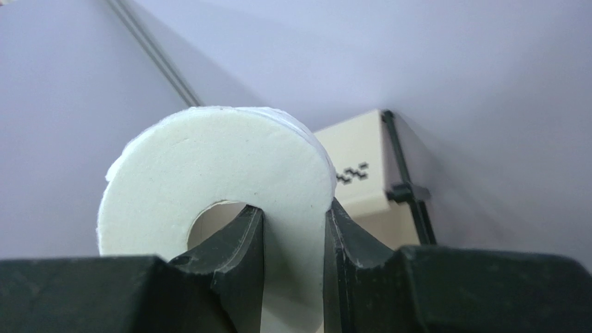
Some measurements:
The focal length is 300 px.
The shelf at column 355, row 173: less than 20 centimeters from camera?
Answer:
No
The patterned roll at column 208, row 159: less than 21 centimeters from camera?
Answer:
Yes
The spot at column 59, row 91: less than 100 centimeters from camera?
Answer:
Yes
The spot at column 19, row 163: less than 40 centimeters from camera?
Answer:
No
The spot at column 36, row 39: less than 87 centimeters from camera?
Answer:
Yes
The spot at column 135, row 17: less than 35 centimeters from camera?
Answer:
No
